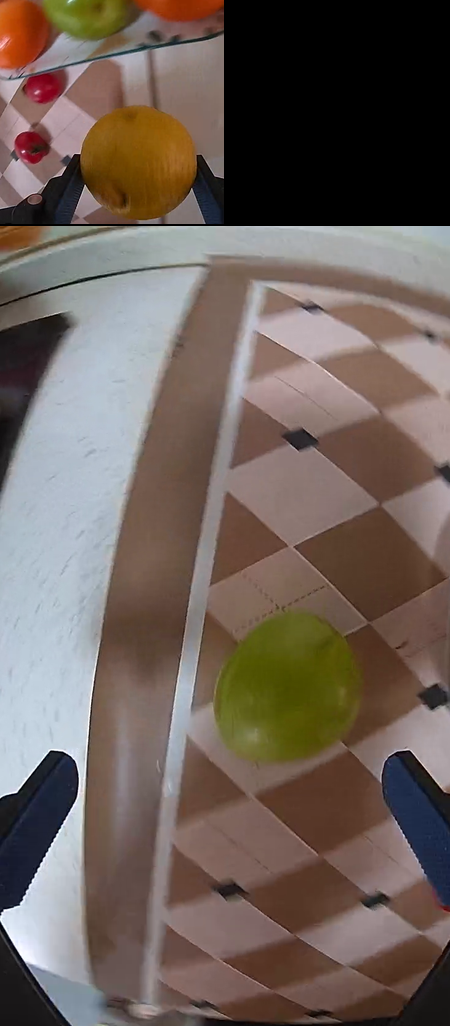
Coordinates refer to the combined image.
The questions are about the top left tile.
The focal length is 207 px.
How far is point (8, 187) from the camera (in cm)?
21.8
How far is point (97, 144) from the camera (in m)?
0.09
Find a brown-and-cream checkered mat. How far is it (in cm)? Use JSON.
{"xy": [78, 126], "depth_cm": 17.0}
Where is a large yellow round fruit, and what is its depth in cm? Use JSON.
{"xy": [138, 163], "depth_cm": 8.1}
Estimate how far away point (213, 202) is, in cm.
7.1
